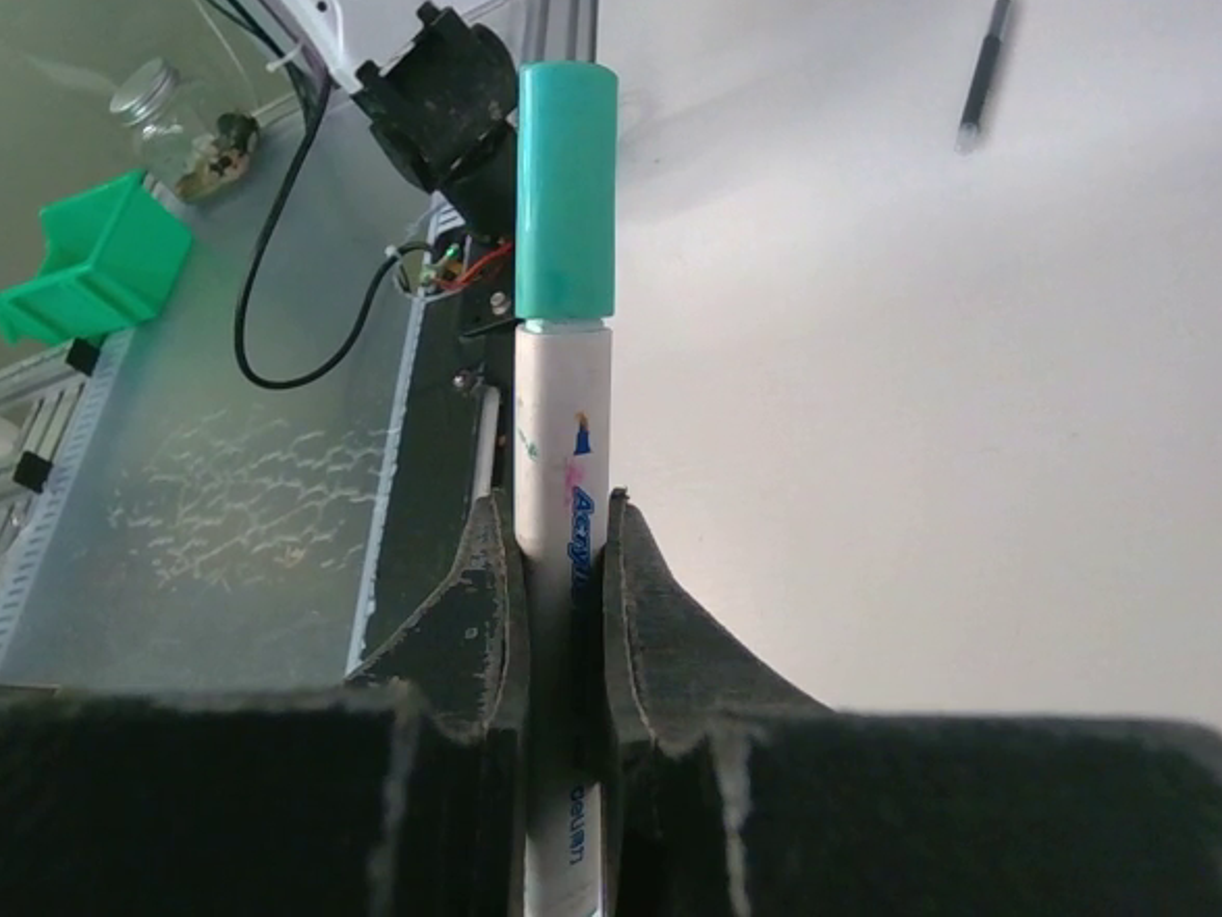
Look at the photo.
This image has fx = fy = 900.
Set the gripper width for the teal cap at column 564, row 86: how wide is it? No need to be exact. 1 centimeter
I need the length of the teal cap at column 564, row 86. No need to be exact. 3 centimeters
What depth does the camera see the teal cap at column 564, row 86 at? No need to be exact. 10 centimeters
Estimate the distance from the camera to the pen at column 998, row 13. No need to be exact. 50 centimeters
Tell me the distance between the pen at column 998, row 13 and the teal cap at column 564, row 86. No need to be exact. 49 centimeters
